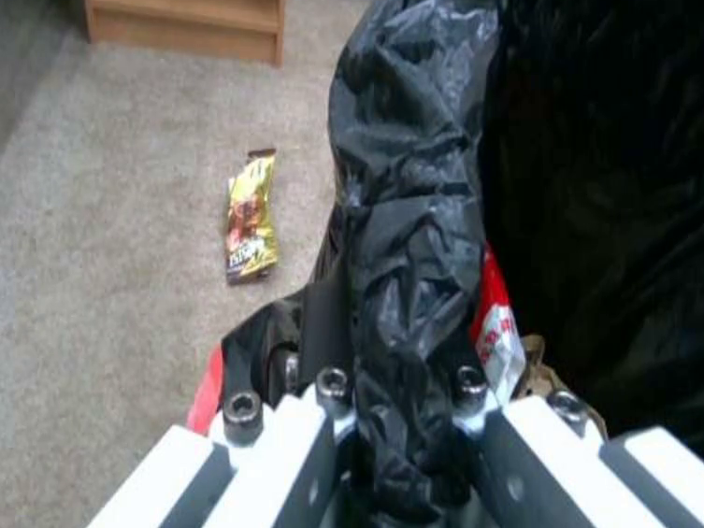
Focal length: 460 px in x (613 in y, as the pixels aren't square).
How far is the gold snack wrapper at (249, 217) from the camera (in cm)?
68.2
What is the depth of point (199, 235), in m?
0.667
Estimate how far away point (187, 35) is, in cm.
92.9
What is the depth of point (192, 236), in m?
0.664
